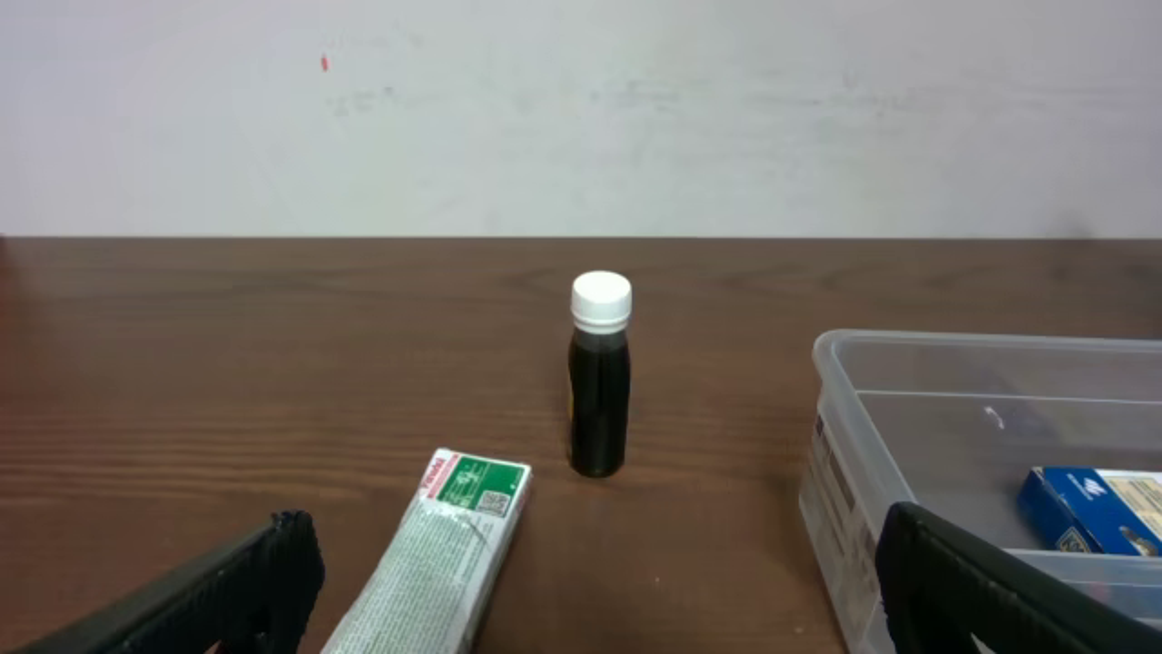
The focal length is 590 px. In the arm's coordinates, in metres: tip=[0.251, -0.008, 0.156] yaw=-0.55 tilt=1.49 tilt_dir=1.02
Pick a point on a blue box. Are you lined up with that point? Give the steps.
Blue box: at (1092, 507)
Spot straight below the gripper: below the picture
Error right in the picture ≈ 0.244 m
Error up in the picture ≈ 0.127 m
Picture right, in the arm's axes = (cos(yaw), sin(yaw)) = (cos(-0.55), sin(-0.55)) = (0.853, -0.523)
Picture up, in the arm's axes = (-sin(yaw), cos(yaw)) = (0.523, 0.853)
Move = error right · picture right + error up · picture up = 0.244 · (0.853, -0.523) + 0.127 · (0.523, 0.853) = (0.275, -0.019) m
New position = tip + move = (0.251, -0.008) + (0.275, -0.019) = (0.526, -0.027) m
Distance to move = √(0.275² + (-0.019)²) = 0.276 m
Lined up (within 0.02 m)? 0.276 ≥ 0.02, so no
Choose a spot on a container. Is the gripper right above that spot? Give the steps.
Container: at (954, 409)
Spot straight below the gripper: below the picture
Error right in the picture ≈ 0.193 m
Error up in the picture ≈ 0.170 m
Picture right, in the arm's axes = (cos(yaw), sin(yaw)) = (cos(-0.55), sin(-0.55)) = (0.853, -0.523)
Picture up, in the arm's axes = (-sin(yaw), cos(yaw)) = (0.523, 0.853)
Move = error right · picture right + error up · picture up = 0.193 · (0.853, -0.523) + 0.170 · (0.523, 0.853) = (0.254, 0.044) m
New position = tip + move = (0.251, -0.008) + (0.254, 0.044) = (0.505, 0.036) m
Distance to move = √(0.254² + 0.044²) = 0.258 m
Lined up (within 0.02 m)? 0.258 ≥ 0.02, so no
